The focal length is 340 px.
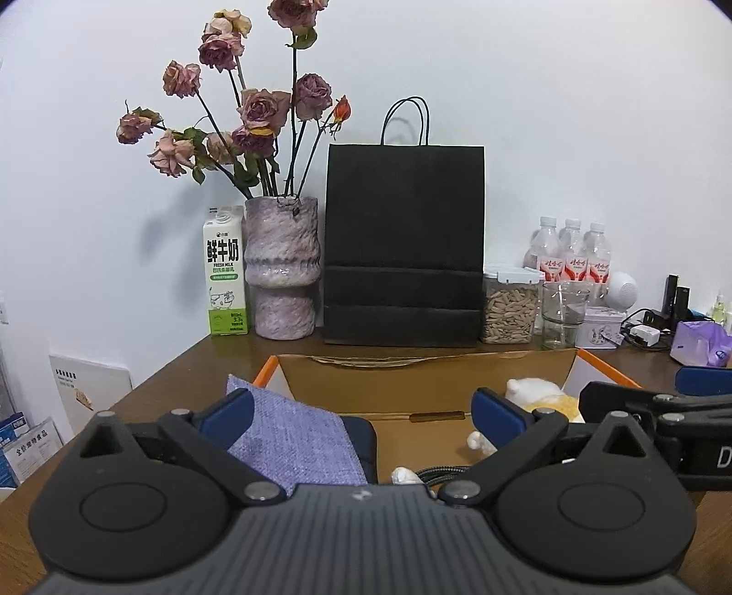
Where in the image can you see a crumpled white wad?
(405, 476)

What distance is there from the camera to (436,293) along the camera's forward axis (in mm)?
539

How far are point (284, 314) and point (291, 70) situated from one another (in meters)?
0.495

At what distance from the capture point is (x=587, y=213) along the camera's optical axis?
59.1 cm

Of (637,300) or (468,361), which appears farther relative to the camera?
(637,300)

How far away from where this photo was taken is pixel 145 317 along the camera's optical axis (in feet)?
2.356

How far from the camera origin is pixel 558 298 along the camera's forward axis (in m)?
0.536

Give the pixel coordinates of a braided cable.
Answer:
[446,474]

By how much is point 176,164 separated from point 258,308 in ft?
0.933

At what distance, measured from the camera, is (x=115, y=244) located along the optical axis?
2.238 feet

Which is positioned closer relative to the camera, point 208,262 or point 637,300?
point 208,262

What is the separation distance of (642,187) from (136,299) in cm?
124.5

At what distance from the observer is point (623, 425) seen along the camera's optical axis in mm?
75

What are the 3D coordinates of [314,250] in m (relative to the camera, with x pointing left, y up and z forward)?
(0.082, 0.094, 0.566)

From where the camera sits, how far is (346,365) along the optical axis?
1.075ft

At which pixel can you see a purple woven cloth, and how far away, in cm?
(293, 435), 21.8 cm

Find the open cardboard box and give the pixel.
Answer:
[426, 373]

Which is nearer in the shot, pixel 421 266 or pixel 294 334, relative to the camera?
pixel 421 266

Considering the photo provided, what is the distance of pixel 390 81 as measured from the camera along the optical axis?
562 millimetres

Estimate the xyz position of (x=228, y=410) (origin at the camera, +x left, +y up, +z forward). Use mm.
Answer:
(52, -40, 119)

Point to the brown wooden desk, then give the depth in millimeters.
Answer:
(183, 380), 411 millimeters

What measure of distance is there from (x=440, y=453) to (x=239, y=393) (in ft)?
0.704
